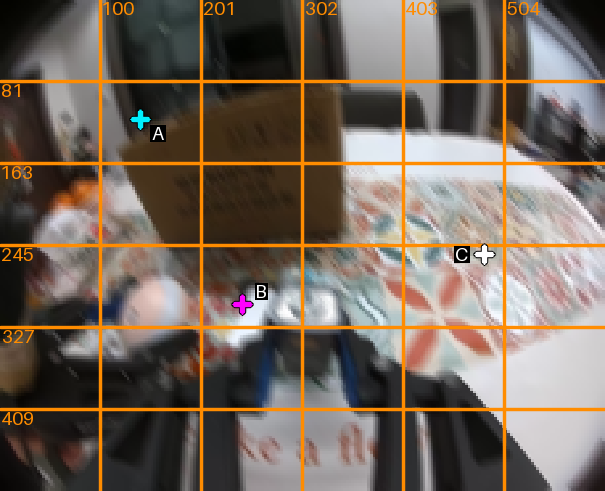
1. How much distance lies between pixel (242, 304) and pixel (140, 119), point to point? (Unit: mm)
1862 mm
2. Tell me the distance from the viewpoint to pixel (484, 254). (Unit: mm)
204 mm
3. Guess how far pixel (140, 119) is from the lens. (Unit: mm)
1160 mm
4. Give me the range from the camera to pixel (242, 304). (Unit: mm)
202 mm
